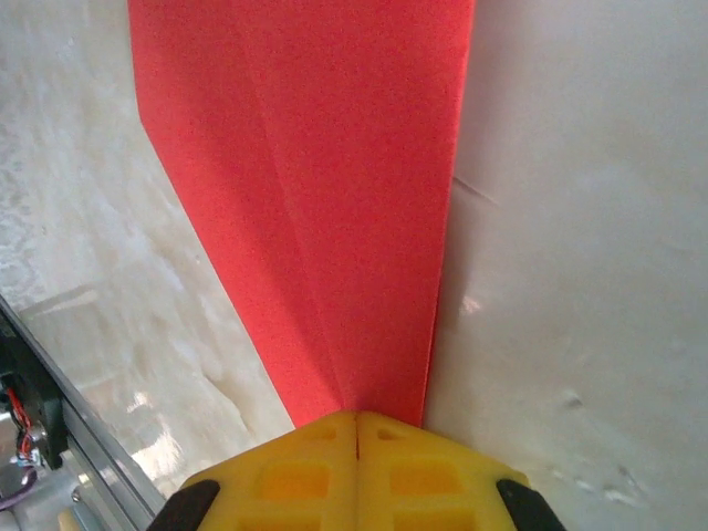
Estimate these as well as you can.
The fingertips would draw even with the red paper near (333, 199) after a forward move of 0.5 in.
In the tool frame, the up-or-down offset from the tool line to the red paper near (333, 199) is 1.9 in up.
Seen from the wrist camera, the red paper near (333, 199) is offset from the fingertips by 0.2 in to the left.
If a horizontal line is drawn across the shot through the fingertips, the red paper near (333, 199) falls above it.
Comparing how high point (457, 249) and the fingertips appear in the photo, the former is higher.
